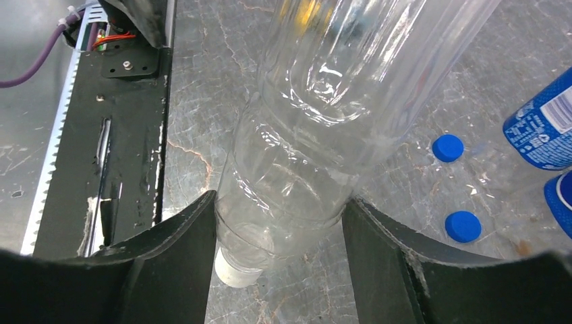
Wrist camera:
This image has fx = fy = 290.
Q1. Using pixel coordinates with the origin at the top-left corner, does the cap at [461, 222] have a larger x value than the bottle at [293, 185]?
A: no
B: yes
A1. B: yes

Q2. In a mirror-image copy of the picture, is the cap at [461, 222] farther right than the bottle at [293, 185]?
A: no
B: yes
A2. A: no

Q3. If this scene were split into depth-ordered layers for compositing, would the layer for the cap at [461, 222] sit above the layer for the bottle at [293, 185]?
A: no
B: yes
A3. A: no

